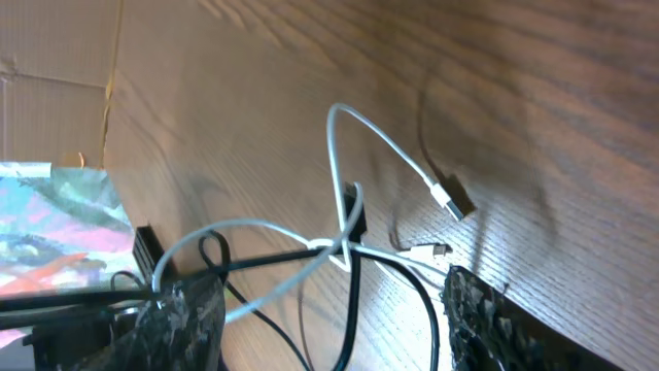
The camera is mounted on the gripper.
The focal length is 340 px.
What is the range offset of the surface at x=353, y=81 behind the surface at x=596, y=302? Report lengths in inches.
4.1 inches

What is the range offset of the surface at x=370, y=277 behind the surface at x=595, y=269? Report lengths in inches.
3.8 inches

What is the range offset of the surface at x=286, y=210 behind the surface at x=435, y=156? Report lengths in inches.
4.2 inches

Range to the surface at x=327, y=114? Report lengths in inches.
11.3 inches

